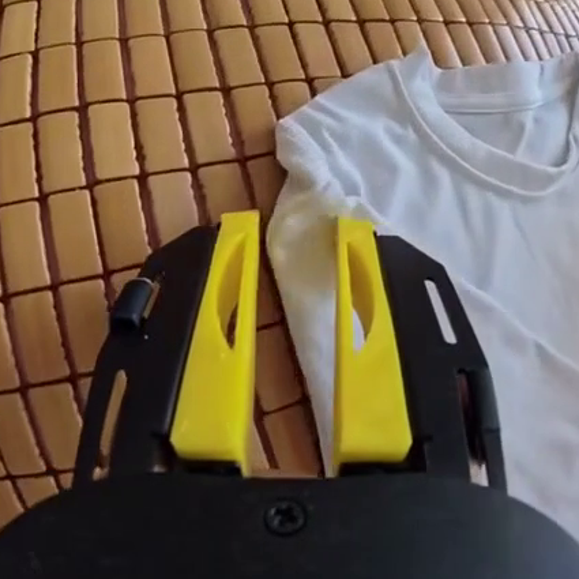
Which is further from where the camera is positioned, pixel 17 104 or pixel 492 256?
pixel 492 256

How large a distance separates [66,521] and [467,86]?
295 mm

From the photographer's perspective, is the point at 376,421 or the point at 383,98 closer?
the point at 376,421

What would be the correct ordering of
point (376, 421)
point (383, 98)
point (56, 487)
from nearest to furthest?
1. point (376, 421)
2. point (56, 487)
3. point (383, 98)

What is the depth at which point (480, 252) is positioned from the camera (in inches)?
8.96

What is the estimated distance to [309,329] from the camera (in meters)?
0.187

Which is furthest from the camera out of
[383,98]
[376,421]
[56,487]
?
[383,98]

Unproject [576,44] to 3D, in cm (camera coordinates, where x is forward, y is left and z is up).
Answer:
(29.3, -32.4, 25.5)

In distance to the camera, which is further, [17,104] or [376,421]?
[17,104]

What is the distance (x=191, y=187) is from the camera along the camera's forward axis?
0.188 meters

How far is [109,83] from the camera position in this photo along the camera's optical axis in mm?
177

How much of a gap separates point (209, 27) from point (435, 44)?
0.554ft

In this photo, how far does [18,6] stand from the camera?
160 mm

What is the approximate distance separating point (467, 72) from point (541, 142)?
0.084m

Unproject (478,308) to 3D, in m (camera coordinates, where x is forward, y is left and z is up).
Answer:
(0.224, -0.117, -0.015)

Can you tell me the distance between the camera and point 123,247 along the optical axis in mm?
177

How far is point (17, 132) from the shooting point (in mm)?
163

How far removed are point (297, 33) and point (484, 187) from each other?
0.161m

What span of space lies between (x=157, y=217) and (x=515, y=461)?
27.3cm

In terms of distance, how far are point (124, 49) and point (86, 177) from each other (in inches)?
3.21

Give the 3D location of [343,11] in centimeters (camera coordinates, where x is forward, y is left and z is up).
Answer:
(21.8, -3.8, 19.0)

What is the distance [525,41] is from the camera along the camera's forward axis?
10.44 inches

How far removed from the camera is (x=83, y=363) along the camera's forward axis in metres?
0.169
